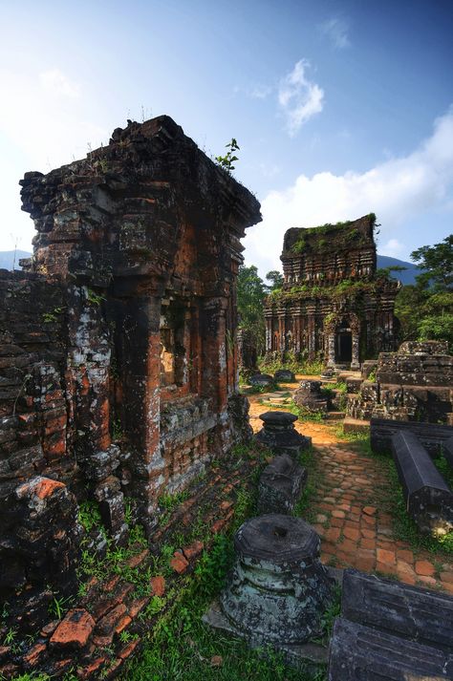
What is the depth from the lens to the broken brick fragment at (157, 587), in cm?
280.7
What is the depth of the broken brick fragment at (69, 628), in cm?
207.4
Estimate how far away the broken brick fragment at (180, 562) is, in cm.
310.0
